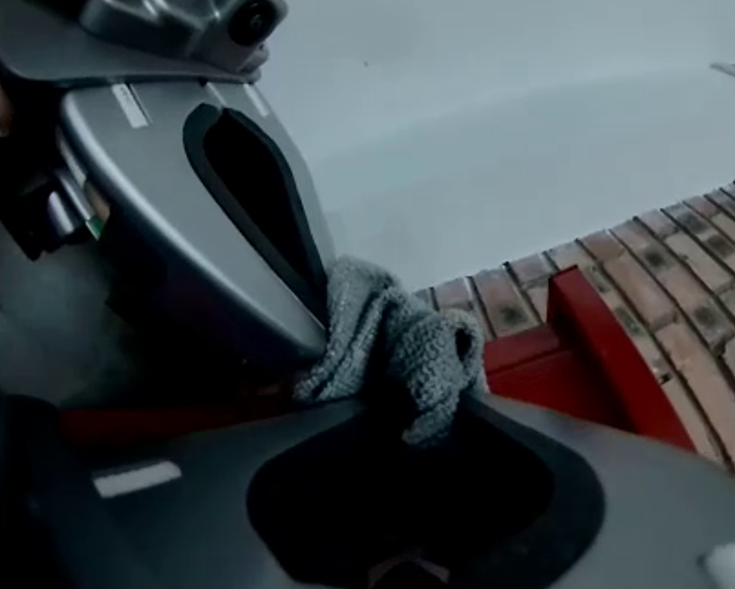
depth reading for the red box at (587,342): 3 inches
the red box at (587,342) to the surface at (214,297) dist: 5 inches
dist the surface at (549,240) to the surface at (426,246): 7 inches
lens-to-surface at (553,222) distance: 13 inches
